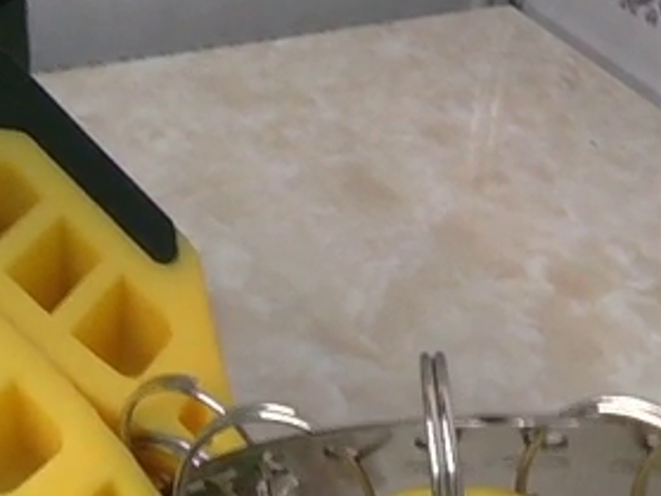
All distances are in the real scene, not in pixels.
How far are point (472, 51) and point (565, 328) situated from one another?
341mm

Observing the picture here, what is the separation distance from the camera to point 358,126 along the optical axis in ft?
2.18

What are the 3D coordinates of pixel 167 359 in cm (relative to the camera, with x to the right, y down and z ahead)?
(-2.1, 1.5, 12.9)

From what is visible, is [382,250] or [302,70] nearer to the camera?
[382,250]

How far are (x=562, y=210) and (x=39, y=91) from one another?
1.624 ft

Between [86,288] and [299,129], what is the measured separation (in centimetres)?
53.6

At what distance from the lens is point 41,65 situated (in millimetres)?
760

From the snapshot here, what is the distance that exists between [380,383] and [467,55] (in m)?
0.39

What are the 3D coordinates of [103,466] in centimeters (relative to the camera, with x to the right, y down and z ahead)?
(-2.7, 2.6, 11.9)

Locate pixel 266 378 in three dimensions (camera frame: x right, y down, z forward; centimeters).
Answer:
(-3.0, 6.3, 46.8)

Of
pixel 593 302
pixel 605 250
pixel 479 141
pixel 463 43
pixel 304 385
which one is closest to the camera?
pixel 304 385

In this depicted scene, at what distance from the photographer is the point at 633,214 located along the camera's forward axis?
594 mm

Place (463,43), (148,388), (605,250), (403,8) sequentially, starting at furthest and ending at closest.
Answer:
1. (403,8)
2. (463,43)
3. (605,250)
4. (148,388)

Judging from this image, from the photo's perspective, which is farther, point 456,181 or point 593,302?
point 456,181

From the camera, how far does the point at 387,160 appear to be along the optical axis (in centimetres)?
63.2

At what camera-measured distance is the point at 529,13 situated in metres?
0.88

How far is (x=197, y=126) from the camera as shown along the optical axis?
65.2 centimetres

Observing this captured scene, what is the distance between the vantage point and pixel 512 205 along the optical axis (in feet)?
1.95

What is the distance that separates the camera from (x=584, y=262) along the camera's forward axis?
0.55 m

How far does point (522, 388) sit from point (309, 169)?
22.1 cm

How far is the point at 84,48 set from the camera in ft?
2.51

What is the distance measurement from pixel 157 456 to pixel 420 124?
1.861ft
